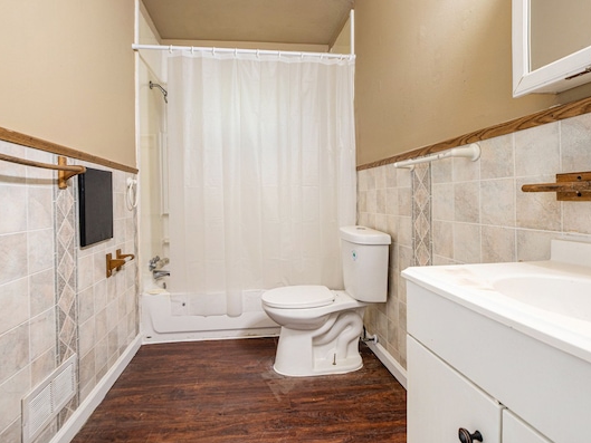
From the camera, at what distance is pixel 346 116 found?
7.51 ft

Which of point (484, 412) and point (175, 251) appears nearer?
point (484, 412)

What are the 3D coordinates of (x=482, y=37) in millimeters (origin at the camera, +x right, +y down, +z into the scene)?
(655, -647, 1151)

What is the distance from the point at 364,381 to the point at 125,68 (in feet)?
7.56

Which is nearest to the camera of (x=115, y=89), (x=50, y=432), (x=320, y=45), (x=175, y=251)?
(x=50, y=432)

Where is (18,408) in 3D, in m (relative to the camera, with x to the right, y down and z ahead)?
(-0.90, 0.61, 1.06)

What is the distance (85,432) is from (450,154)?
1.87 m

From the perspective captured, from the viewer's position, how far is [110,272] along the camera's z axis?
174cm

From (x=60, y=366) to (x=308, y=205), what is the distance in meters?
1.57

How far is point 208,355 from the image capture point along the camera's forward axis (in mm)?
2088

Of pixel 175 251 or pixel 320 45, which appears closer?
pixel 175 251

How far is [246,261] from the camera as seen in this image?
2236 millimetres

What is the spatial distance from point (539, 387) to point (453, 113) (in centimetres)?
113

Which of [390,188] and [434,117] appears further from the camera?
[390,188]

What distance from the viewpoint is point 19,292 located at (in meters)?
1.07

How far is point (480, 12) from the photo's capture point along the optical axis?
114 cm

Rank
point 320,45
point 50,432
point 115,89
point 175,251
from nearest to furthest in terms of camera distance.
1. point 50,432
2. point 115,89
3. point 175,251
4. point 320,45

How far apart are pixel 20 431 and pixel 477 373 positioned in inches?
54.4

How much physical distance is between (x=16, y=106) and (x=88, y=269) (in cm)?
77

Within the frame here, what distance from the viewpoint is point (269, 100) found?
2224 millimetres

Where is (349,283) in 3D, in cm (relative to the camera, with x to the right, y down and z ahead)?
(32, 37, 194)

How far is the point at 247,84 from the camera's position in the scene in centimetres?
220

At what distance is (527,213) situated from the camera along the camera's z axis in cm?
100
